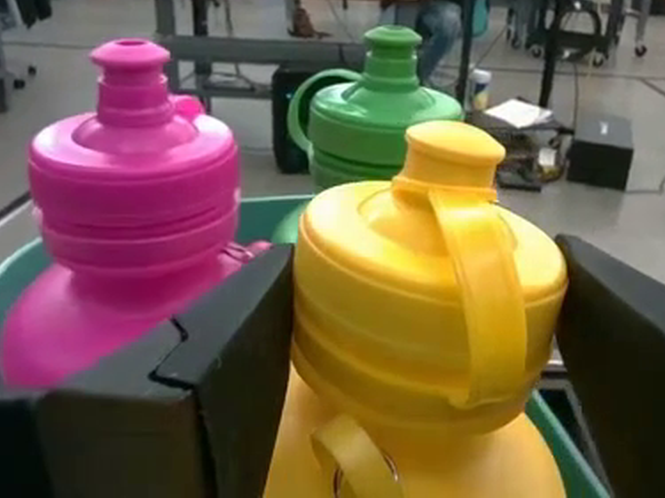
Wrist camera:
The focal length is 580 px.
Prompt: Suppose the yellow bottle at pixel column 428, row 305 was accidentally set down in the magenta bottle at pixel column 137, row 240's spot. To return it, should it go left or right in this view?
Response: right

Prompt: If someone pokes the right side of the magenta bottle at pixel column 137, row 240 from the camera's perspective, does it slide farther or closer with respect to the green bottle at pixel column 387, row 100?
Response: farther

